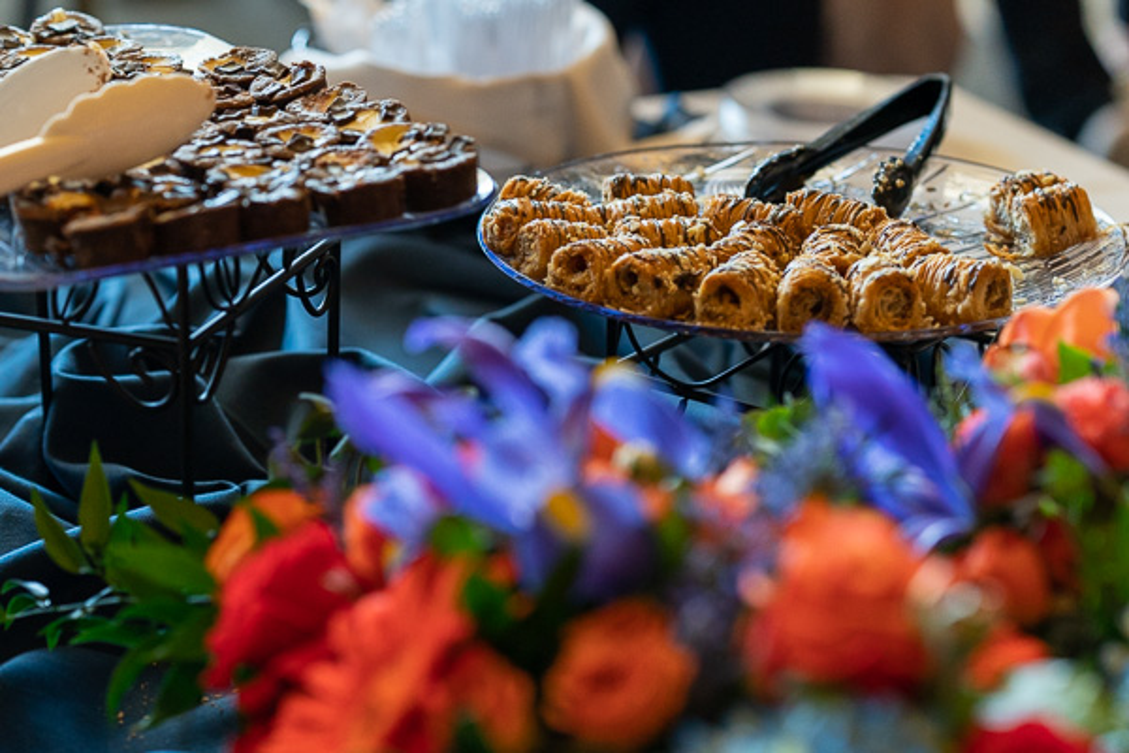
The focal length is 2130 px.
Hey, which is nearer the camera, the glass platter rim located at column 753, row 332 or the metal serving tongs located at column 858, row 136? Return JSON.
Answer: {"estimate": "glass platter rim"}
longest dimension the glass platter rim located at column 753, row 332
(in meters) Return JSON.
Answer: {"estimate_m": 0.3}
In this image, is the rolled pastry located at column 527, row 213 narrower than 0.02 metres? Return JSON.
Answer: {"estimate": false}
